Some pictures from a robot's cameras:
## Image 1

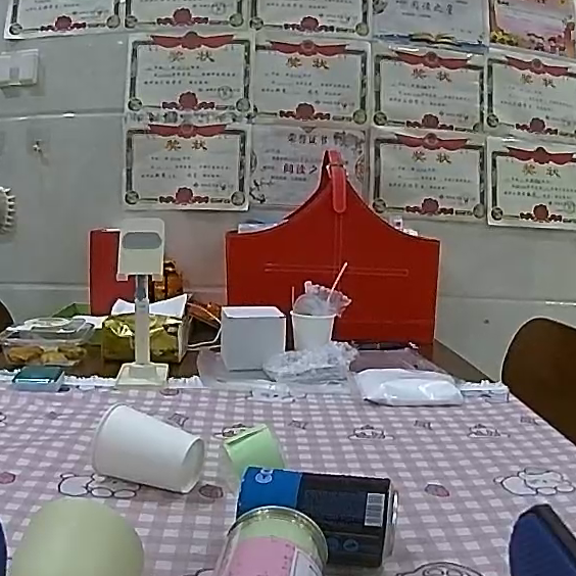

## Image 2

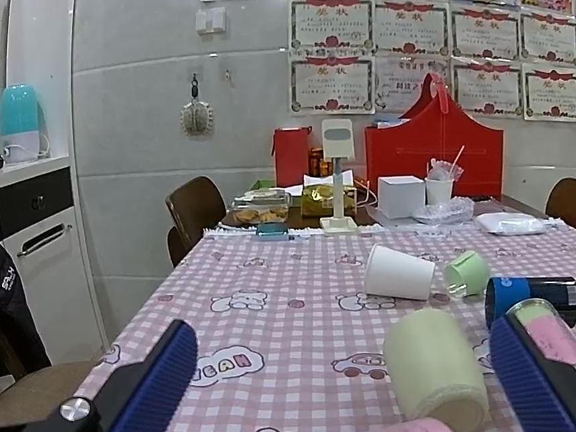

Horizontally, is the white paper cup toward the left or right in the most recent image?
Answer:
right
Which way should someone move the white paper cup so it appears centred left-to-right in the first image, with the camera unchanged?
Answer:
right
